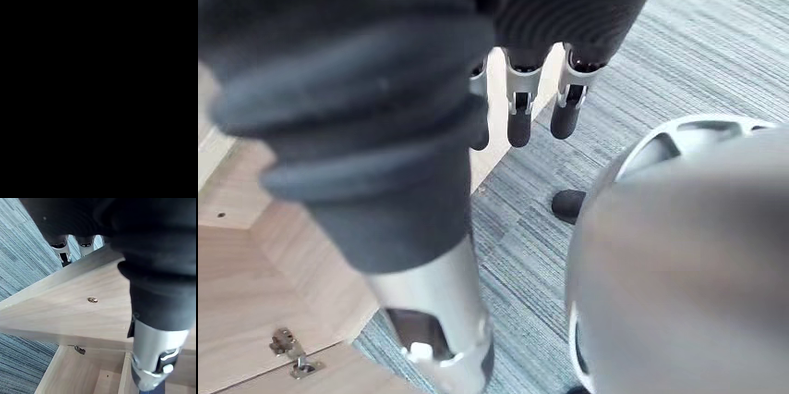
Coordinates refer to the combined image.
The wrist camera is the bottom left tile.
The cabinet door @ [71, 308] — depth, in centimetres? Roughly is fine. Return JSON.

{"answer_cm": 13}

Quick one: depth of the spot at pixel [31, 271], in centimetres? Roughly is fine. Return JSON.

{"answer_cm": 70}

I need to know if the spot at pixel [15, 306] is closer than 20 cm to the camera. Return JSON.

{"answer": true}

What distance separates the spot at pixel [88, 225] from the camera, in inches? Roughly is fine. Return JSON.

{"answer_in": 3}

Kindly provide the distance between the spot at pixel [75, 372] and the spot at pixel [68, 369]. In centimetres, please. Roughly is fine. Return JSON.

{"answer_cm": 6}

